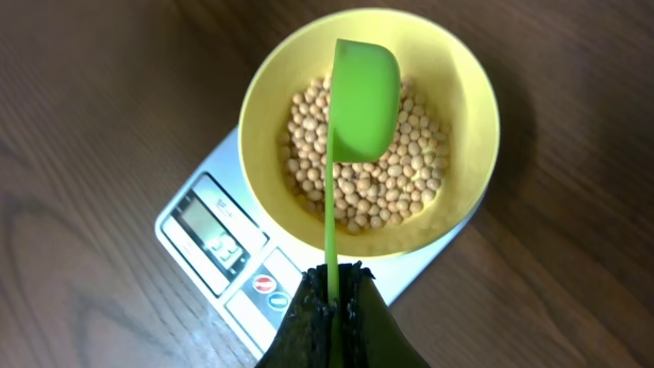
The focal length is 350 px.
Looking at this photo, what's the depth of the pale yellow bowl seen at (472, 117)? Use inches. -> 6.5 inches.
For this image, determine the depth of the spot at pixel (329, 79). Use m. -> 0.196 meters.
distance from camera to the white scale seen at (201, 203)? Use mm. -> 237 millimeters.
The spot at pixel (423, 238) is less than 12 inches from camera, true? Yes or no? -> Yes.
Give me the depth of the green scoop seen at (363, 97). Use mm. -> 123 millimeters.
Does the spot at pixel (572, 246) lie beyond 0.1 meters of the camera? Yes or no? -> Yes.
